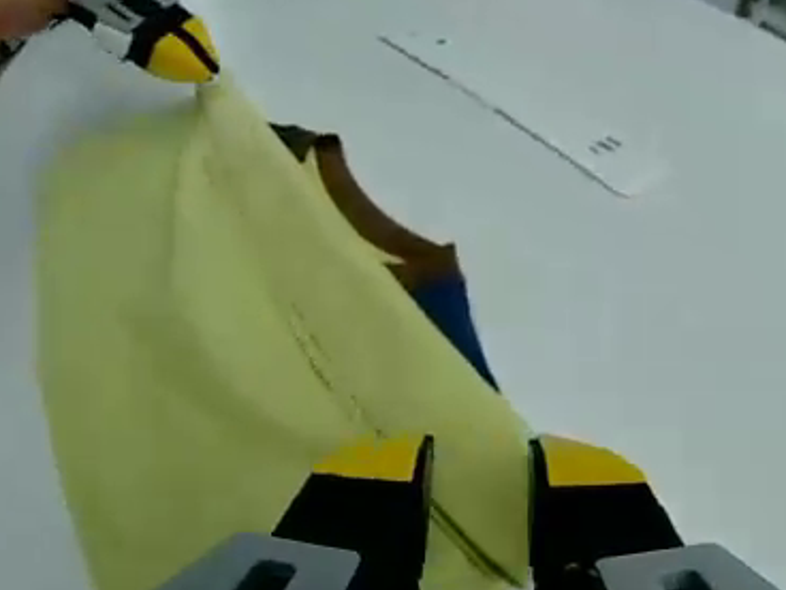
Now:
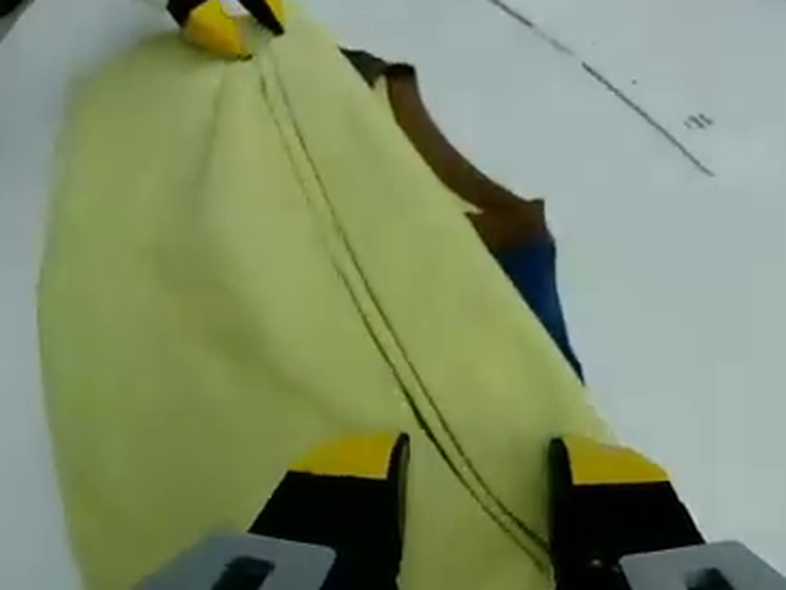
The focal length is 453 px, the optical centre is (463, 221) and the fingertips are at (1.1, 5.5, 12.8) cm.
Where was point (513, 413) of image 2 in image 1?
[456, 438]
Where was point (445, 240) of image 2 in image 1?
[374, 288]
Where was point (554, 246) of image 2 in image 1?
[464, 285]
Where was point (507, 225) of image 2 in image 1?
[423, 270]
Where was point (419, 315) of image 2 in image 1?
[354, 353]
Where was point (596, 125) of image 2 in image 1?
[507, 165]
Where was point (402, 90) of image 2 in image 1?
[330, 159]
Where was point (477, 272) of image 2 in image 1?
[403, 314]
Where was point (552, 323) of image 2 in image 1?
[468, 348]
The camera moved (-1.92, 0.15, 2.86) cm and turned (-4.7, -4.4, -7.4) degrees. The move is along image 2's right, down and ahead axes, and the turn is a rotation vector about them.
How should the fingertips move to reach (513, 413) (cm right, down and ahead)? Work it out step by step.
Same point in image 1: (456, 438)
Lens distortion: too large to triangulate
Depth ≈ 12.2 cm
Right of the camera ≈ 1.4 cm
Down from the camera ≈ 5.5 cm
Offset = (right, down, depth) − fingertips = (1.4, 5.5, 12.2) − (1.1, 5.5, 12.8) = (0.3, 0.0, -0.6) cm
Between the fingers? yes
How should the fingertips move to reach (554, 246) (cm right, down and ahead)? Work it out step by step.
Same point in image 1: (464, 285)
Lens distortion: small
With the camera's turn undone = (464, 285) rotated by (4.7, 4.4, 7.4) degrees = (493, 249)
Disparity in x = 493 − 554 = -61 px
Pixels from centre = 493 − 463 = 30 px
Depth = (focal length × move right − pixels from centre × move ahead) / disparity = (453 × (-1.92) − 30 × 2.86) / (-61) = (-869.76 − 85.8) / (-61) = -955.56 / (-61) = 15.7 cm
Right of the camera = (x − centre x) × depth / focal length = (554 − 463) × 15.7 / 453 = 3.2 cm
Down from the camera = (y − centre y) × depth / focal length = (246 − 221) × 15.7 / 453 = 0.9 cm
Offset = (right, down, depth) − fingertips = (3.2, 0.9, 15.7) − (1.1, 5.5, 12.8) = (2.1, -4.6, 2.9) cm
Between the fingers? no
